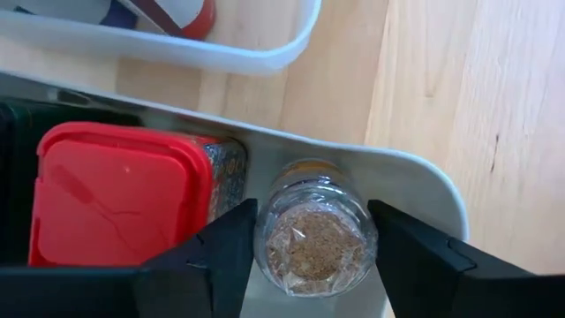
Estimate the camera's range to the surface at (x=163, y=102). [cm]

15.7 cm.

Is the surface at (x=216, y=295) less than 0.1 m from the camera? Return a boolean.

True

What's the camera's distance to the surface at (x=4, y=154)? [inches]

3.1 in.

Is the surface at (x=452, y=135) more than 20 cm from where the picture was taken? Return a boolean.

False

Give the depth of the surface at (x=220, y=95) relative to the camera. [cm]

15.7 cm.

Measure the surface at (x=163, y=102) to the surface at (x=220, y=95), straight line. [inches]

1.2 in.

